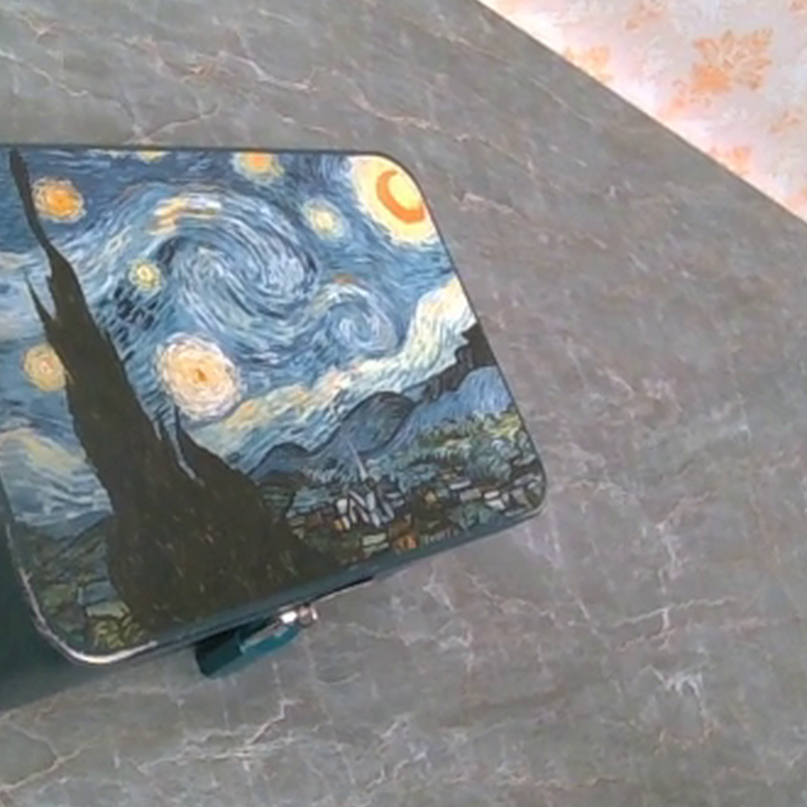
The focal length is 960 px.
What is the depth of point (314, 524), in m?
0.245
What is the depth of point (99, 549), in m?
0.211
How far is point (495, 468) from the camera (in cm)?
28.9
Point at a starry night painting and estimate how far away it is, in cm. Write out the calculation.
Location: (235, 385)
Edge pixels: (165, 153), (302, 584)
Span in the image = sqrt((302 - 165)^2 + (584 - 153)^2) = 452 px
Actual span ≈ 12.3 cm
Depth = focal length * actual span / span in the image = 960 * 12.3 / 452 = 26.1 cm
